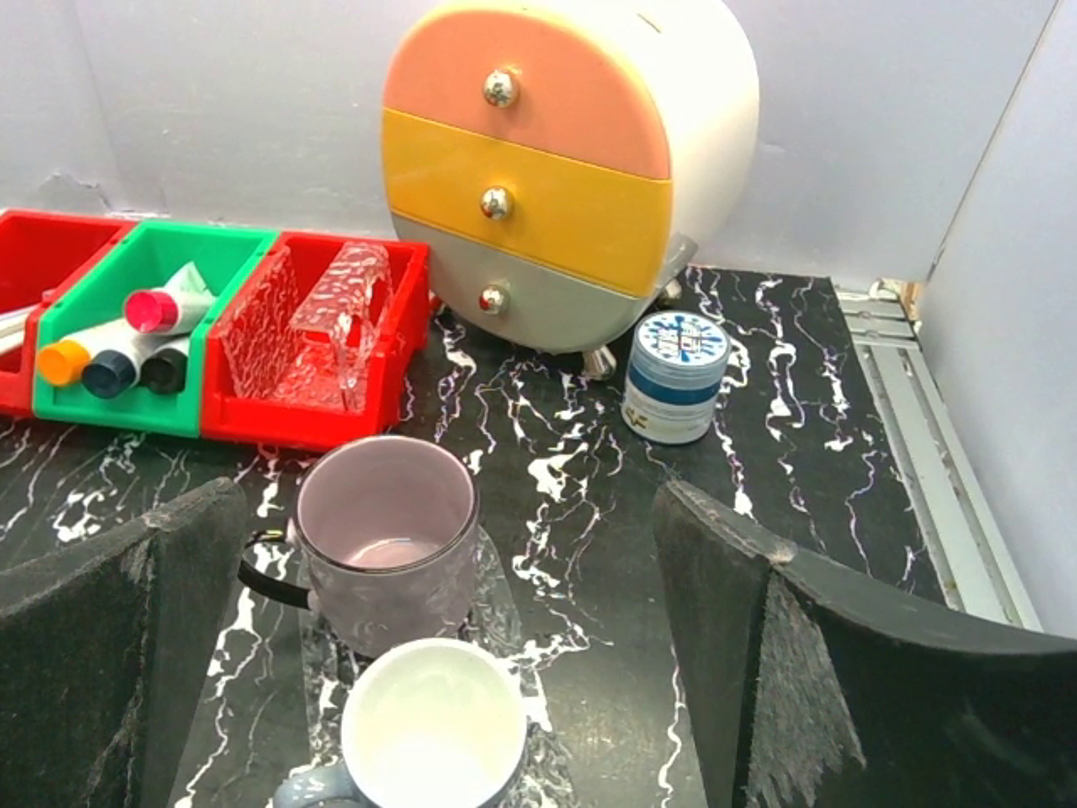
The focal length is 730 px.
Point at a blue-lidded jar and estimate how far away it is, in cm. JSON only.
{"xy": [682, 340], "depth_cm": 48.3}
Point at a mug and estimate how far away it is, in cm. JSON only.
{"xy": [435, 711], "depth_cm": 28.6}
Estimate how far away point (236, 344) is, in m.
0.484
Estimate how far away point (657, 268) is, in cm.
46.0
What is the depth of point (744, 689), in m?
0.100
